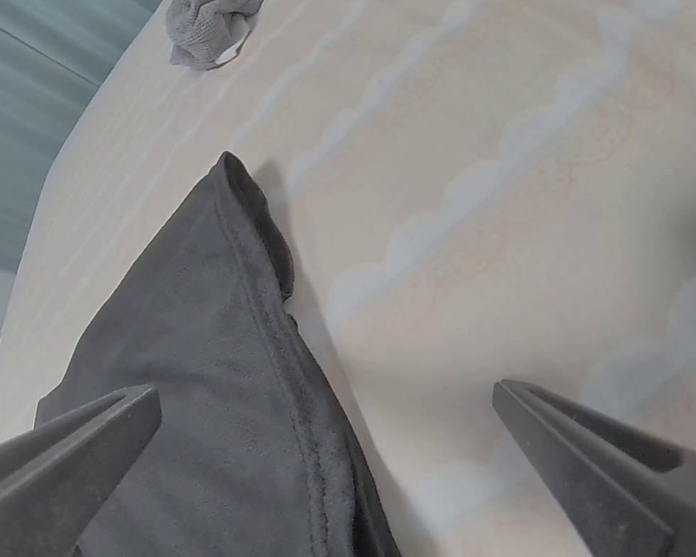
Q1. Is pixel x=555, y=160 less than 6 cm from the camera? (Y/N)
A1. N

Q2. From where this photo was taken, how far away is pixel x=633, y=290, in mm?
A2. 86 mm

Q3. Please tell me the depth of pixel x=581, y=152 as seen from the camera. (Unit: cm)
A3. 10.2 cm

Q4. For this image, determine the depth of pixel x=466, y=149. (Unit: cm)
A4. 12.8 cm

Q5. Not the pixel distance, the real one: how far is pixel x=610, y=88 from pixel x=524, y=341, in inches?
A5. 3.4 in

